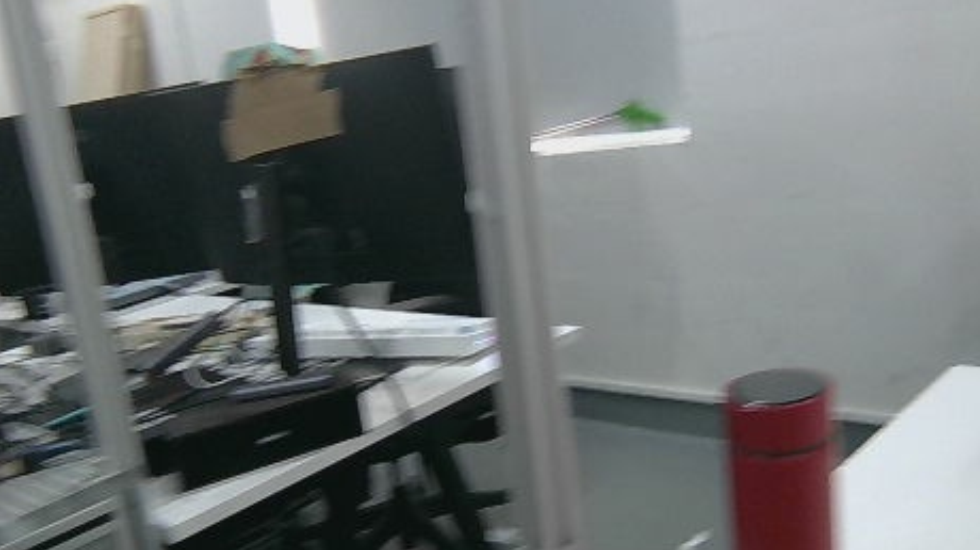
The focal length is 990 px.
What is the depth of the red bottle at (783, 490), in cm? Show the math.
Real size ≈ 5.7 cm
Edge pixels: (733, 492), (829, 489)
Size in the image = √((829 - 733)² + (492 - 489)²) = 96 px
Depth = focal length · real size / size in the image = 990 · 5.7 / 96 = 58.8 cm
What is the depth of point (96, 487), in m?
1.025
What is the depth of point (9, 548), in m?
0.945
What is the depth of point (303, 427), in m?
1.216
